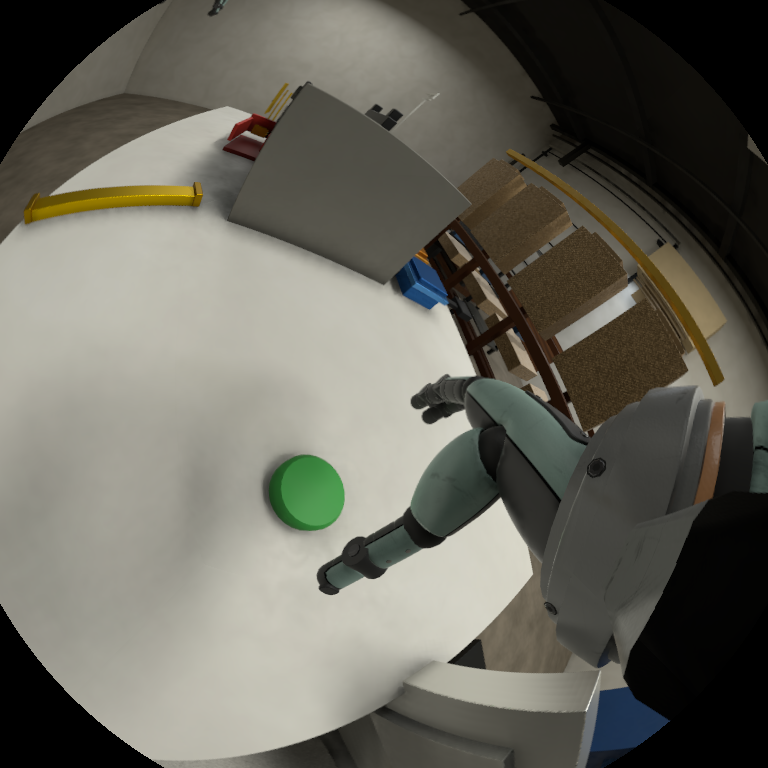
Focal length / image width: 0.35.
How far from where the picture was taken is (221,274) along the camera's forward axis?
0.246 metres

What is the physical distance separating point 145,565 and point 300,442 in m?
0.170

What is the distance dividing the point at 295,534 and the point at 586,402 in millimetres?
1154

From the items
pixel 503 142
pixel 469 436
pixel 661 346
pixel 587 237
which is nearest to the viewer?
pixel 469 436

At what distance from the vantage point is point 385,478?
0.271 meters

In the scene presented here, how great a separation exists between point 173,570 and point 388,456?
9.35 inches

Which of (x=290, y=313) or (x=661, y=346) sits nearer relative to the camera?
(x=290, y=313)

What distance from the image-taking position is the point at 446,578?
0.820ft

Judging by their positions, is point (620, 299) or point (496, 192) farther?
point (620, 299)

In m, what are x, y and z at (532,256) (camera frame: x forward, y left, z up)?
(3.790, -2.595, 2.228)

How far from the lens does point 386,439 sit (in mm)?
299

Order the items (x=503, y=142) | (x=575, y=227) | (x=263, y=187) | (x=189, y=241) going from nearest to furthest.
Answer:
1. (x=189, y=241)
2. (x=263, y=187)
3. (x=575, y=227)
4. (x=503, y=142)

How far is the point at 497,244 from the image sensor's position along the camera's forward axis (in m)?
1.314

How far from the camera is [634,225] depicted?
2.301 meters

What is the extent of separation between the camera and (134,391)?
0.142m

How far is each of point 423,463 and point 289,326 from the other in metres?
0.229

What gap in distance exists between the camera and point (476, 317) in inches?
110.81

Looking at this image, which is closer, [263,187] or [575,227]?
[263,187]

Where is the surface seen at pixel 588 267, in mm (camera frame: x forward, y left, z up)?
(906, -958, 545)

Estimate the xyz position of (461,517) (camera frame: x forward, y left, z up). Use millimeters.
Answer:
(74, -24, -42)

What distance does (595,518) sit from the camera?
1.09 inches

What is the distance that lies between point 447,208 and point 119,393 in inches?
18.20

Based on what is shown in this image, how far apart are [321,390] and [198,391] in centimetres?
12.5
